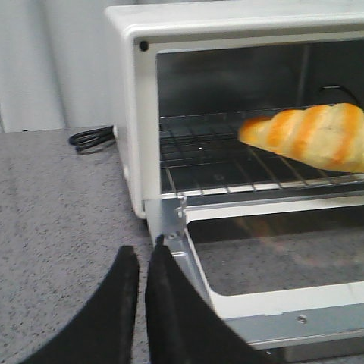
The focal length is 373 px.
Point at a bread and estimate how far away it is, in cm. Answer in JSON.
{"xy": [318, 136], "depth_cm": 32.6}
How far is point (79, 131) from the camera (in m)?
0.641
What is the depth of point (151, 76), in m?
0.297
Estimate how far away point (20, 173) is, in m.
0.506
